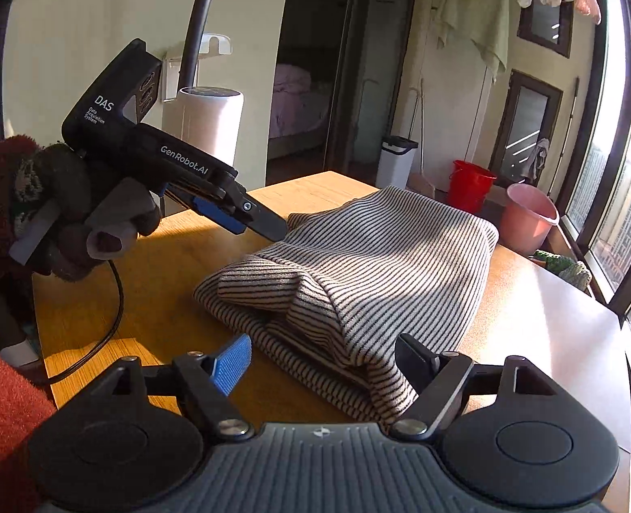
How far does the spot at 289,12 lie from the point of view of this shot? About 57.0 inches.
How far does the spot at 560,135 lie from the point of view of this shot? About 62.6 inches.
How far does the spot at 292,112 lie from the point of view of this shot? About 80.7 inches.
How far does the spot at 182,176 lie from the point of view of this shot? About 6.9 inches.
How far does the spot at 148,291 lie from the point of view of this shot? About 9.9 inches.
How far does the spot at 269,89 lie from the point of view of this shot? About 32.2 inches.
